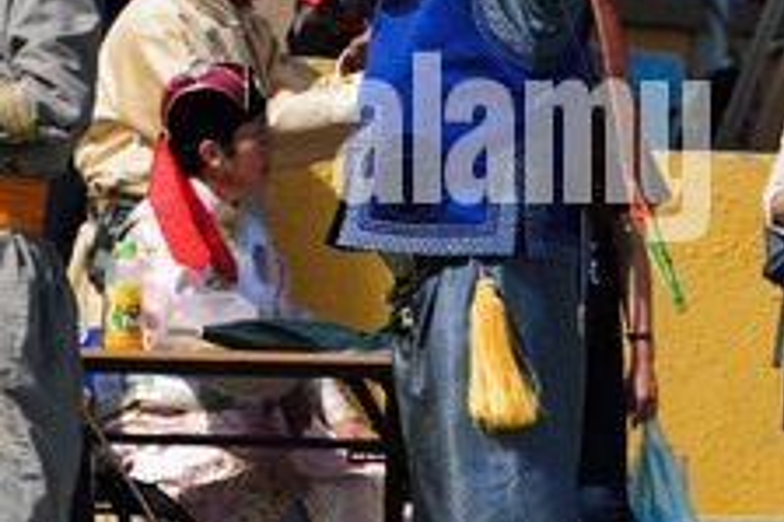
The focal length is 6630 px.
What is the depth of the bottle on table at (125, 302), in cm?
1407.0
